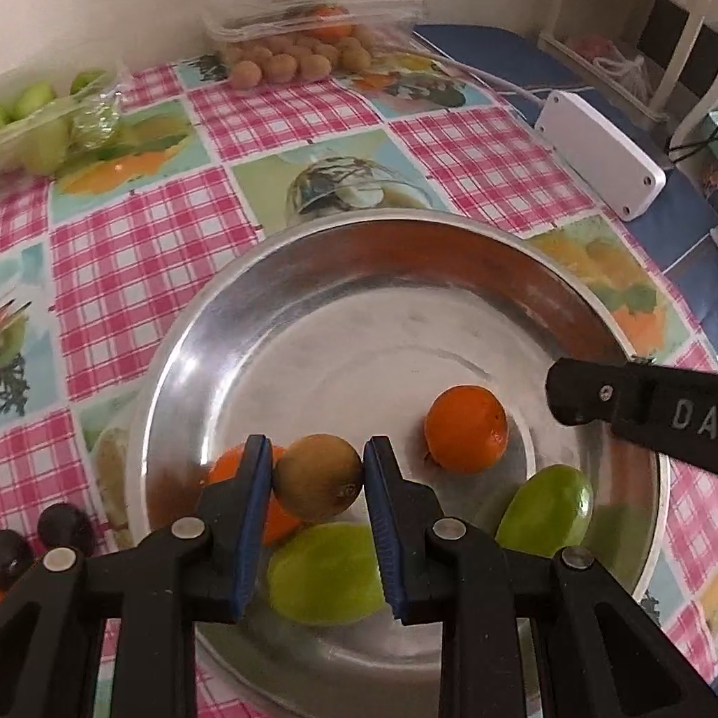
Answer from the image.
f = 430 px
- Please work out how wide the brown fuzzy kiwi located at (318,476) is.
1: 3.0 inches
2: 1.7 inches
3: 0.9 inches
- 3
- What is the distance between the desk located at (96,255) and the round steel bowl located at (278,290), measured point to point?
1: 15.8 inches
2: 8.6 inches
3: 28.8 inches
4: 4.7 inches
- 4
